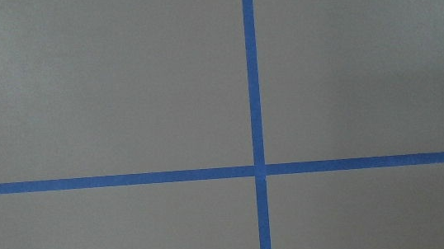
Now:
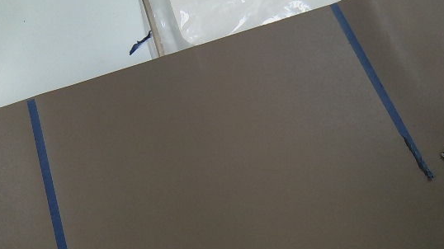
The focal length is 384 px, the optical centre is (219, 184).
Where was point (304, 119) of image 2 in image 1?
out of view
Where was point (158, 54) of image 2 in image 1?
out of view
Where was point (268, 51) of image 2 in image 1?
out of view
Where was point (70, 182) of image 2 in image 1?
out of view
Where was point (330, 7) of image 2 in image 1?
out of view
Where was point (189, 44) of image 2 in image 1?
out of view
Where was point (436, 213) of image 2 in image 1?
out of view
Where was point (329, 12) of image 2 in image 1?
out of view
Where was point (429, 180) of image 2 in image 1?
out of view
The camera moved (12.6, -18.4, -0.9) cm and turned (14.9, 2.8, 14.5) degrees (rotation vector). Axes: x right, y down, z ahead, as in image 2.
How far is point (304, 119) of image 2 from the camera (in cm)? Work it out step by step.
Same point in image 1: out of view, so can't triangulate
Estimated depth ≈ 45.1 cm
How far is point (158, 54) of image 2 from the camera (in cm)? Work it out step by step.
Same point in image 1: out of view, so can't triangulate
Estimated depth ≈ 59.3 cm
